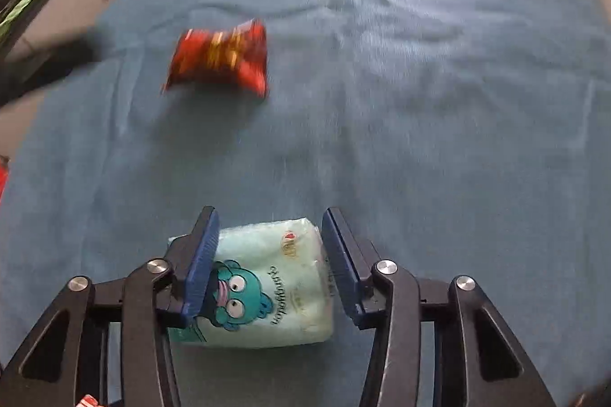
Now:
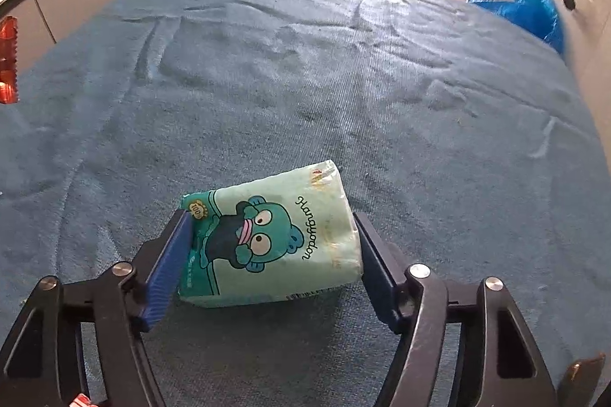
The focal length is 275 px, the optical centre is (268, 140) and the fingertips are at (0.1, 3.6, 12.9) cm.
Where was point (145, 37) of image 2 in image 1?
[113, 81]
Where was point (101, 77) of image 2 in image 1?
[83, 139]
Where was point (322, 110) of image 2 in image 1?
[296, 149]
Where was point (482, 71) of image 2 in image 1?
[501, 32]
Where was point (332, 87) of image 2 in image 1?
[308, 111]
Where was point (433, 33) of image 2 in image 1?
out of view
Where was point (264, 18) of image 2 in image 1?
[228, 21]
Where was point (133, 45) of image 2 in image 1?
[104, 94]
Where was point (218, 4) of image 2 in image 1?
[181, 14]
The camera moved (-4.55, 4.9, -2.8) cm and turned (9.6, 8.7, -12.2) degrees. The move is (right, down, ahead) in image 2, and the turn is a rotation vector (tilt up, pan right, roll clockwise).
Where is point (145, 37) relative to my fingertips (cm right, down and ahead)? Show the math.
Same point in image 1: (113, 81)
Lens distortion: large, but it has little effect on this depth
Without the rotation = (113, 81) rotated by (-9.6, -8.7, 12.2) degrees = (72, 86)
Shift in x = 72 − 145 = -73 px
Pixels from centre = 72 − 268 = -196 px
Depth = (focal length × move right − pixels from centre × move ahead) ÷ shift = (275 × (-4.55) − (-196) × (-2.8)) ÷ (-73) = (-1251.25 − 548.8) ÷ (-73) = -1800.05 ÷ (-73) = 24.7 cm
Right of the camera ≈ -12.6 cm
Down from the camera ≈ -10.5 cm
Offset = (right, down, depth) − fingertips = (-12.6, -10.5, 24.7) − (0.1, 3.6, 12.9) = (-12.7, -14.1, 11.8) cm
Is that point where the fingertips would close? no
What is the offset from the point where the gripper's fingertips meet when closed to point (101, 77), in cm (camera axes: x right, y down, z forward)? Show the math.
Same point in image 1: (83, 139)
Lens distortion: too large to triangulate
Estimated depth ≈ 21.0 cm
Right of the camera ≈ -15.1 cm
Down from the camera ≈ -5.7 cm
Offset = (right, down, depth) − fingertips = (-15.1, -5.7, 21.0) − (0.1, 3.6, 12.9) = (-15.2, -9.3, 8.1) cm
Is that point where the fingertips would close? no
